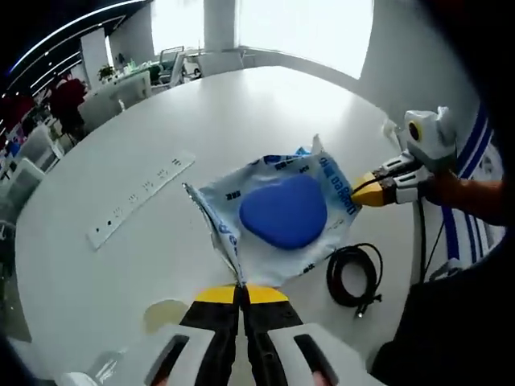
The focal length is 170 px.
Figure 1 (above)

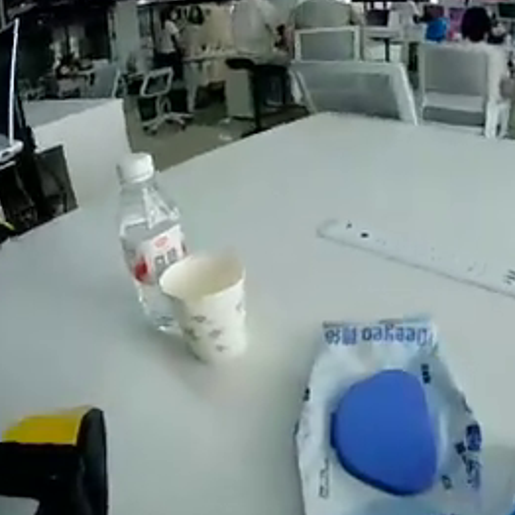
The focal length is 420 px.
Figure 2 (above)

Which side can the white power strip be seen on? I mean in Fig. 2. Right
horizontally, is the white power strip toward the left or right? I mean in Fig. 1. Left
